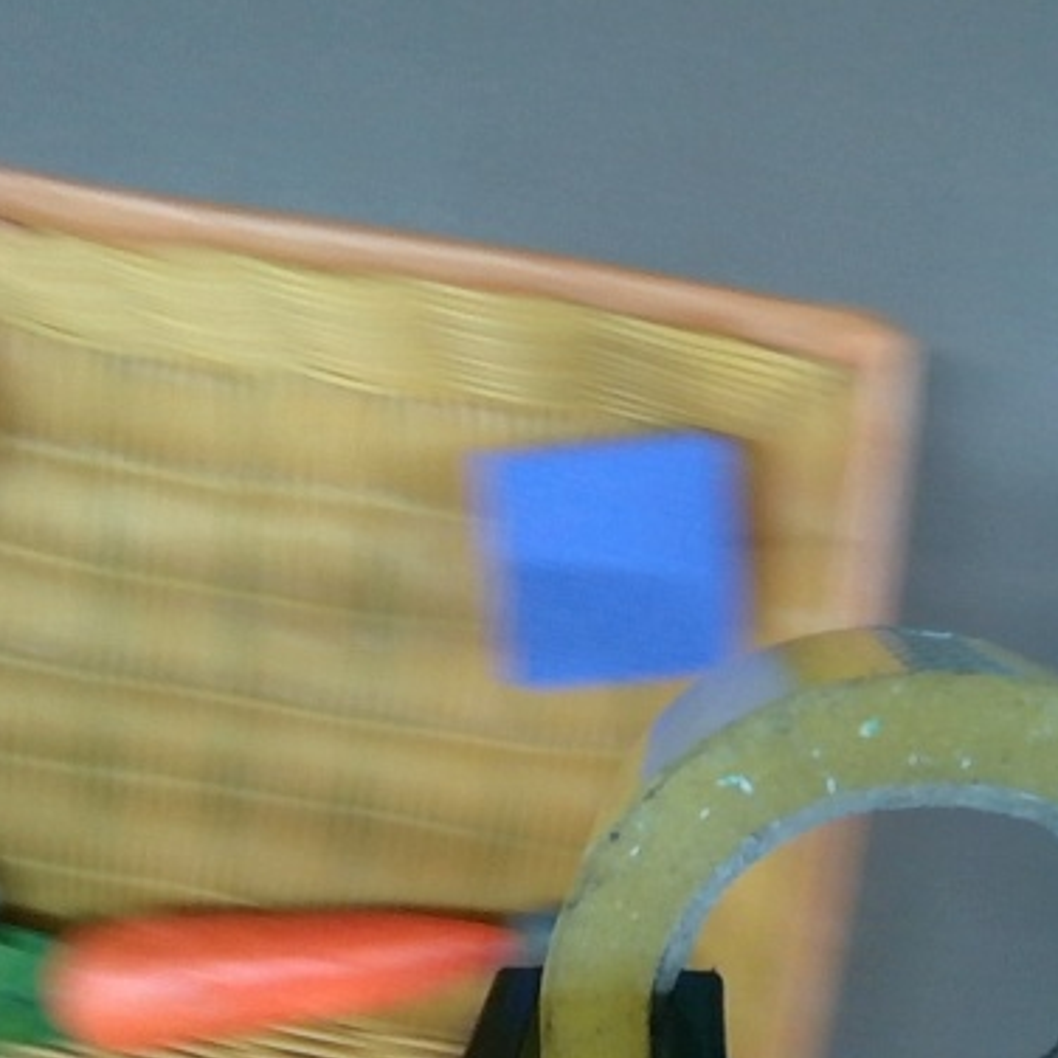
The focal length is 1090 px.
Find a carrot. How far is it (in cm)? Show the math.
Location: (142, 983)
Opposite edges: (40, 991), (520, 951)
Span in the image = √((520 − 40)² + (991 − 951)²) = 482 px
Real span ≈ 15.2 cm
Distance from the camera = focal length × real span ÷ span in the image = 1090 × 15.2 ÷ 482 = 34.4 cm
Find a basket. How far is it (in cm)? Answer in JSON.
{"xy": [173, 659], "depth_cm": 34.7}
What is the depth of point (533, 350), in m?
0.287
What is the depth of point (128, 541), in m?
0.339
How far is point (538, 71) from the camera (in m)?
0.312
